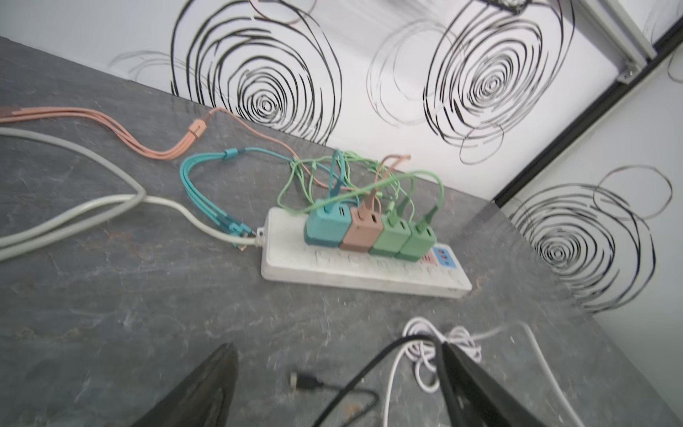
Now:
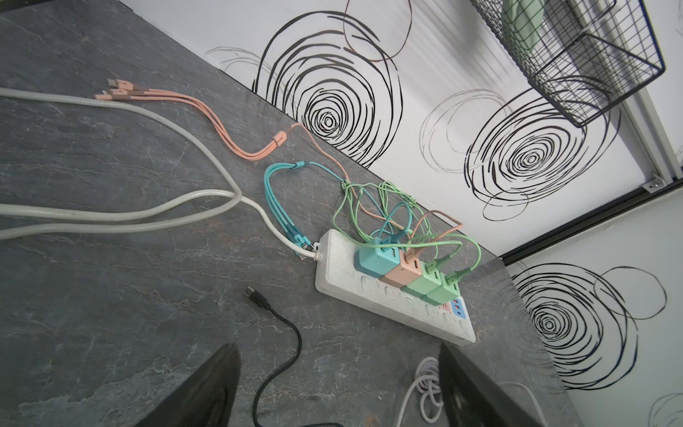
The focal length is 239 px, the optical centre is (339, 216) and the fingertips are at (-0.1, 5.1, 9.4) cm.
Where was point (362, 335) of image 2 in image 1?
[331, 315]
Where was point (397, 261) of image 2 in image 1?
[348, 220]
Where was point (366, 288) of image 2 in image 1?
[323, 261]
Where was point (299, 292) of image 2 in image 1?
[242, 286]
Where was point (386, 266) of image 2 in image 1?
[337, 229]
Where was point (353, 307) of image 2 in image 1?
[315, 288]
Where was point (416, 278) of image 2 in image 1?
[378, 234]
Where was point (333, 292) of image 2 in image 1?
[284, 276]
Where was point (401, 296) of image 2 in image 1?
[370, 260]
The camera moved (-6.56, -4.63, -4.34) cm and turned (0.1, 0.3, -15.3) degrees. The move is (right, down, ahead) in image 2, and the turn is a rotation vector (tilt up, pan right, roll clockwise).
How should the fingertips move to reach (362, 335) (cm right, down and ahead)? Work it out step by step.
Match in image 1: (331, 315)
Lens distortion: small
With the camera's turn undone = (331, 315) rotated by (-0.1, -0.3, 15.3) degrees = (304, 310)
Shift in x = 304 - 362 = -58 px
Pixels from centre = 304 - 339 = -35 px
Depth = (focal length · move right - pixels from centre · move ahead) / shift = (239 · (-6.56) - (-35) · (-4.34)) / (-58) = (-1567.84 - 151.9) / (-58) = -1719.74 / (-58) = 29.7 cm
Right of the camera ≈ 2.9 cm
Down from the camera ≈ 13.8 cm
Offset = (right, down, depth) - fingertips = (2.9, 13.8, 29.7) - (-0.1, 5.1, 9.4) = (3.0, 8.7, 20.3) cm
Between the fingers? no
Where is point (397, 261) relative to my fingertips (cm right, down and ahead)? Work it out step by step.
Match in image 1: (348, 220)
Lens distortion: small
With the camera's turn undone = (348, 220) rotated by (-0.1, -0.3, 15.3) degrees = (345, 222)
Shift in x = 345 - 397 = -52 px
Pixels from centre = 345 - 339 = 6 px
Depth = (focal length · move right - pixels from centre · move ahead) / shift = (239 · (-6.56) - 6 · (-4.34)) / (-52) = (-1567.84 - (-26.04)) / (-52) = -1541.8 / (-52) = 29.6 cm
Right of the camera ≈ 7.2 cm
Down from the camera ≈ 5.2 cm
Offset = (right, down, depth) - fingertips = (7.2, 5.2, 29.6) - (-0.1, 5.1, 9.4) = (7.3, 0.1, 20.2) cm
Between the fingers? no
